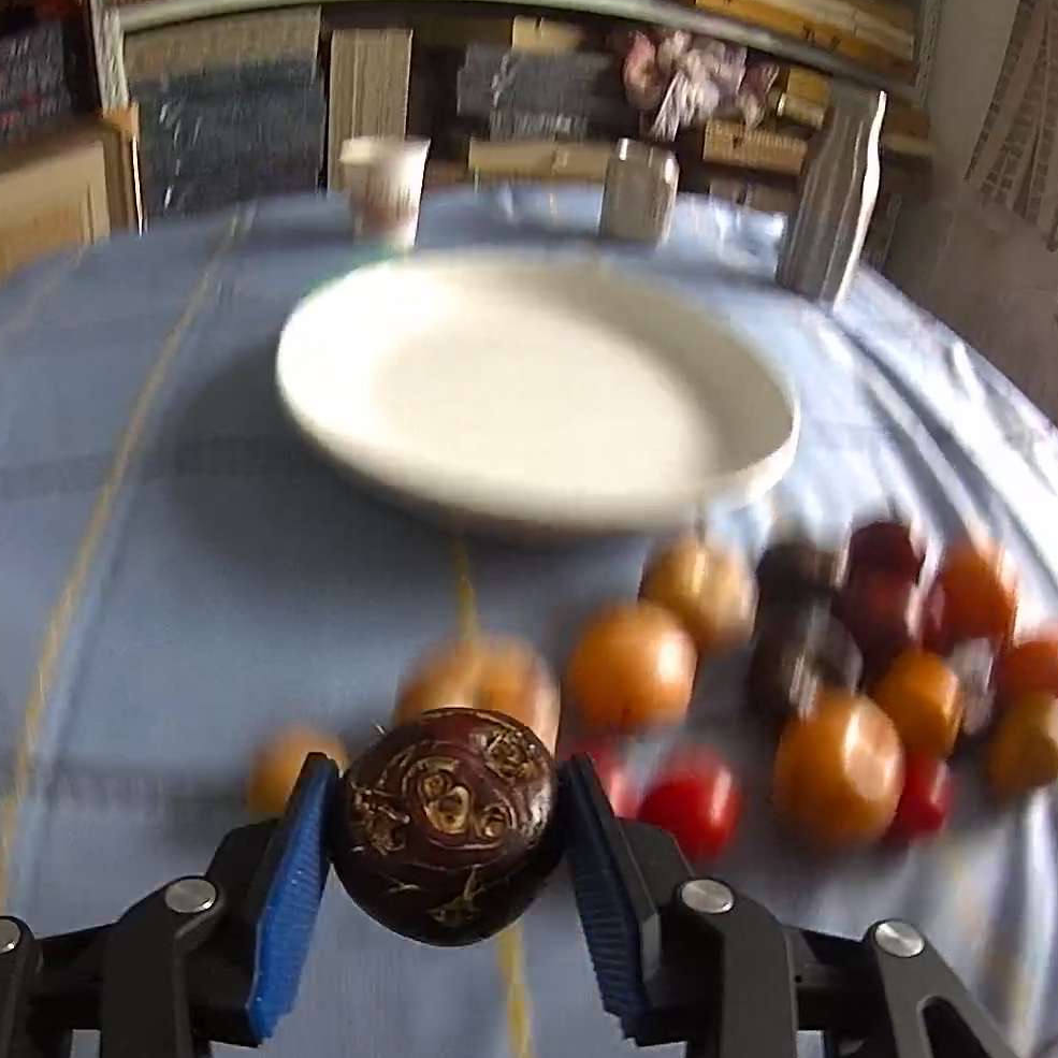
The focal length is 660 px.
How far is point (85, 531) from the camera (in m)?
0.257
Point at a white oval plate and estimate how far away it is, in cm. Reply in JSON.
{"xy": [537, 402], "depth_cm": 31.4}
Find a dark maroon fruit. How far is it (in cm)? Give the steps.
Location: (451, 826)
Endpoints: (357, 757), (542, 887)
Size in the image = √((542 − 357)² + (887 − 757)²) = 226 px
True size ≈ 3.6 cm
Depth = focal length × true size / size in the image = 660 × 3.6 / 226 = 10.5 cm
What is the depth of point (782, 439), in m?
0.259
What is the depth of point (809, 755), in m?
0.165
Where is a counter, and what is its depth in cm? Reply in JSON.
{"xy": [27, 568], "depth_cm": 24.2}
